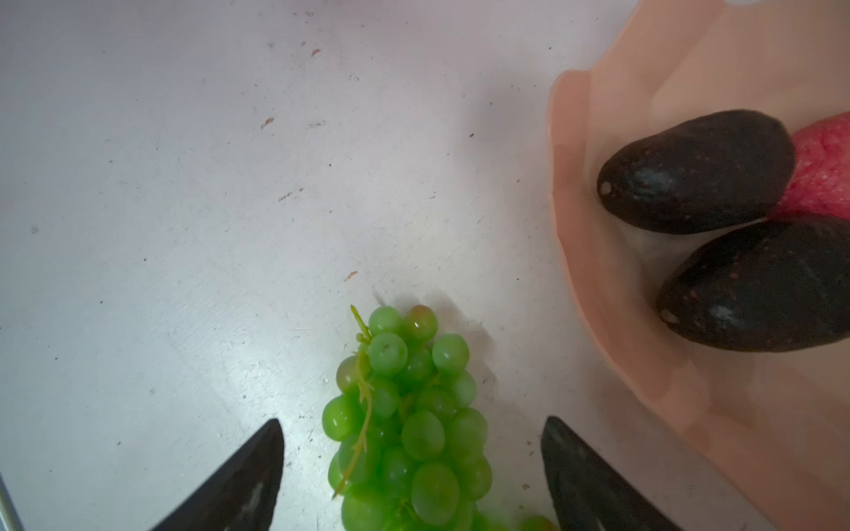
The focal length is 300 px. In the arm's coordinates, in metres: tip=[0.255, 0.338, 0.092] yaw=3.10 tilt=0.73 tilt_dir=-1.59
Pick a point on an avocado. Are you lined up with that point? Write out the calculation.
Avocado: at (701, 178)
Spot straight below the gripper: (409, 395)
Error right in the image: about 0.148 m
Error up in the image: about 0.101 m
Image right, in the arm's axes = (cos(yaw), sin(yaw)) = (cos(3.10), sin(3.10)) = (-0.999, 0.042)
Image up, in the arm's axes = (-sin(yaw), cos(yaw)) = (-0.042, -0.999)
Move = error right * image right + error up * image up = 0.148 * (-0.999, 0.042) + 0.101 * (-0.042, -0.999) = (-0.152, -0.095) m
Target = tip + move = (0.255, 0.338) + (-0.152, -0.095) = (0.103, 0.243) m
Distance to move = sqrt((-0.152)^2 + (-0.095)^2) = 0.179 m
Lined up (within 0.02 m)? 0.179 >= 0.02, so no
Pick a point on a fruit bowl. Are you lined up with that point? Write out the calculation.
Fruit bowl: at (697, 58)
Spot straight below the gripper: (409, 395)
Error right in the image: about 0.180 m
Error up in the image: about 0.186 m
Image right, in the arm's axes = (cos(yaw), sin(yaw)) = (cos(3.10), sin(3.10)) = (-0.999, 0.042)
Image up, in the arm's axes = (-sin(yaw), cos(yaw)) = (-0.042, -0.999)
Move = error right * image right + error up * image up = 0.180 * (-0.999, 0.042) + 0.186 * (-0.042, -0.999) = (-0.188, -0.178) m
Target = tip + move = (0.255, 0.338) + (-0.188, -0.178) = (0.067, 0.160) m
Distance to move = sqrt((-0.188)^2 + (-0.178)^2) = 0.259 m
Lined up (within 0.02 m)? 0.259 >= 0.02, so no
